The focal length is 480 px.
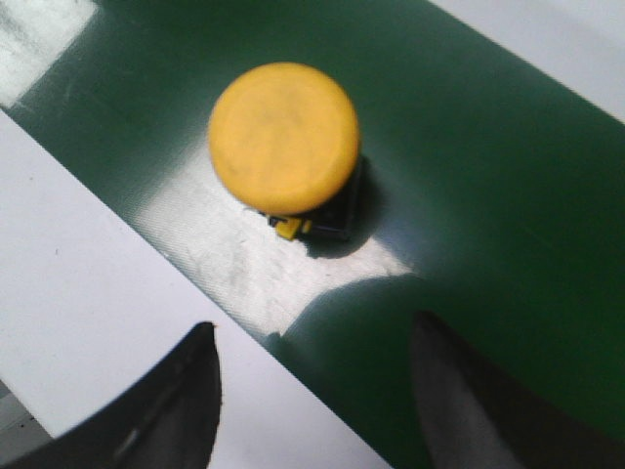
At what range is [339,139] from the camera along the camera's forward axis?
0.114 m

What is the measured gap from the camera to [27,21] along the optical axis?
222 mm

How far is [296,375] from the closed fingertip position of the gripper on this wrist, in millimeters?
70

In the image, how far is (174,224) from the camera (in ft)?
0.646

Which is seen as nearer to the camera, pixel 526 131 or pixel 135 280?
pixel 526 131

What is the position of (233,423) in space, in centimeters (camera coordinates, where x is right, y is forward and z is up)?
(-3.9, 25.2, -10.4)

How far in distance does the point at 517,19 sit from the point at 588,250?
147 millimetres

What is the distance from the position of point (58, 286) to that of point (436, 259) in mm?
214

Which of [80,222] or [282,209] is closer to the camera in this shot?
[282,209]

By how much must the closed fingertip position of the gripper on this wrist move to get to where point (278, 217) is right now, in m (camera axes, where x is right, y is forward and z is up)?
(-0.012, 0.031, 0.034)

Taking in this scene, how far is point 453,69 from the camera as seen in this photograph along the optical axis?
0.621 ft

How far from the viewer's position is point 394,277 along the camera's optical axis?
18.1 cm

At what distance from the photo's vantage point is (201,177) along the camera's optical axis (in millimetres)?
198

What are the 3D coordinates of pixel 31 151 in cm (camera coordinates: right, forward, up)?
(-16.7, 29.3, 4.3)

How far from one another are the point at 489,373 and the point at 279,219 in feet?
0.285

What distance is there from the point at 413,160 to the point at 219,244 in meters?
0.084

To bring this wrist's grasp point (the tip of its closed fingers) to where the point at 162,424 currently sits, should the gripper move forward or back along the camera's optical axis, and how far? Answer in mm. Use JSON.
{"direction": "back", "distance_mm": 42}

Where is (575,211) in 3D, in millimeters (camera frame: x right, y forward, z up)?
(96, 175, 4)

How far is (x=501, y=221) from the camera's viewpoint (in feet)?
0.584

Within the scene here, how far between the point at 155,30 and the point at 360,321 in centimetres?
15.2

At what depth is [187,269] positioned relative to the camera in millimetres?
194

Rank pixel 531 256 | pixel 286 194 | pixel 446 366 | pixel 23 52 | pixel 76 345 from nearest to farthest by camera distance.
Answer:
pixel 446 366
pixel 286 194
pixel 531 256
pixel 23 52
pixel 76 345

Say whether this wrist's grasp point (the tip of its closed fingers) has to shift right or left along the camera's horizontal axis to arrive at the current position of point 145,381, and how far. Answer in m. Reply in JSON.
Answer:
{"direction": "left", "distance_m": 0.032}

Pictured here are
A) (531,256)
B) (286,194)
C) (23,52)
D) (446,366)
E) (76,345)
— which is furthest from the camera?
(76,345)

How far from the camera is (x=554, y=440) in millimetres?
65

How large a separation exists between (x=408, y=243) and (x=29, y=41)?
19.2cm

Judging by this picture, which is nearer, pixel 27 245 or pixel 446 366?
pixel 446 366
